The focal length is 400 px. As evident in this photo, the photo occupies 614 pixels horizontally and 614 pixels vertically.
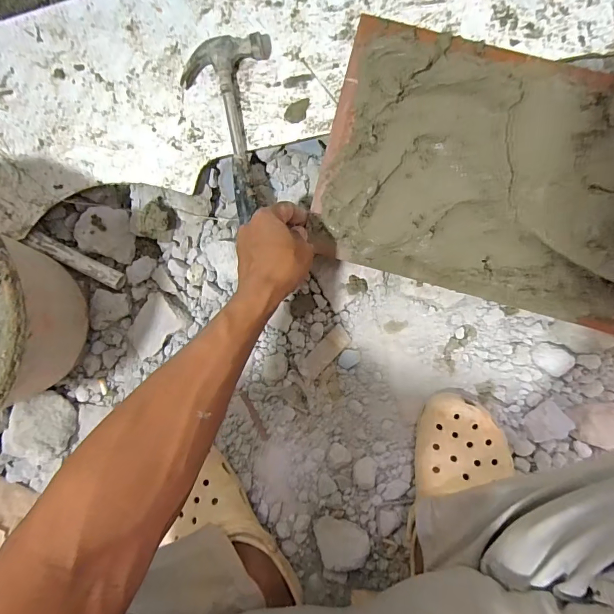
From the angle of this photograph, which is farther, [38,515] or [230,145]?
[230,145]

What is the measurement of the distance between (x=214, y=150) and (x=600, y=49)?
0.420 meters

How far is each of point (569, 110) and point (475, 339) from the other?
257 mm

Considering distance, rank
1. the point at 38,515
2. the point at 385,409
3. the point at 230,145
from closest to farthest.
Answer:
the point at 38,515 → the point at 230,145 → the point at 385,409

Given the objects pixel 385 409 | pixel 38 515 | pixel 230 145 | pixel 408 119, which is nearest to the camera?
pixel 38 515

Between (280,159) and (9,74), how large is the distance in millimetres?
340

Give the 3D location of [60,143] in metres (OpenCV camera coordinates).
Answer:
(-0.301, -0.199, 0.491)

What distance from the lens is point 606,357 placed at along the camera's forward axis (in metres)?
0.469

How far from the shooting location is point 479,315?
0.488 metres

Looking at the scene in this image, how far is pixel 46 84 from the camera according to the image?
48.2cm

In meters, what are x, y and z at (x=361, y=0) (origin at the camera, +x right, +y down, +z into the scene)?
(0.058, -0.327, 0.429)

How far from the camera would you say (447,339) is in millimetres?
496

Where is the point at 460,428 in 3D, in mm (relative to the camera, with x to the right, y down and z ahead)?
(177, 140, 464)

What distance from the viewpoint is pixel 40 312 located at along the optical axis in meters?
0.400

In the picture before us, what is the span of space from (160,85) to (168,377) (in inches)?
14.32

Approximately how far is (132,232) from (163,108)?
0.509 feet

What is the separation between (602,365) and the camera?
18.45 inches

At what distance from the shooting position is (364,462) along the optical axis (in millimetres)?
521

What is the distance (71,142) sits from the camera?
0.489m

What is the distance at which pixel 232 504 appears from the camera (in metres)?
0.482

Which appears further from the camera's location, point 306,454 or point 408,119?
point 306,454

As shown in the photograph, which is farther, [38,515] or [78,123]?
[78,123]

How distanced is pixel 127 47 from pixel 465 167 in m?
0.407
